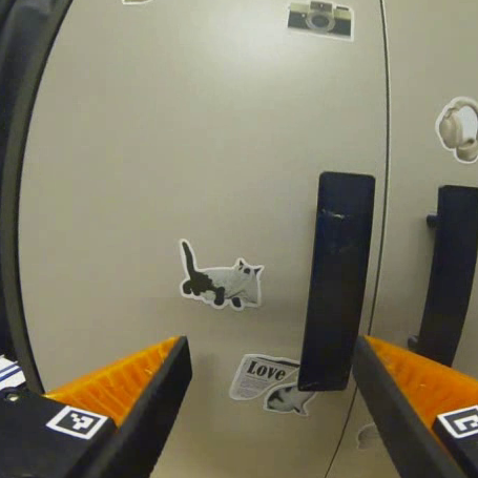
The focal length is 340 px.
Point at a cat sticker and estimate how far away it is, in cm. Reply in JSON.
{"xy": [224, 281], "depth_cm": 18.3}
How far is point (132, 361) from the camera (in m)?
0.110
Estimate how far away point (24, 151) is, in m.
0.190
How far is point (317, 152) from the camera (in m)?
0.189
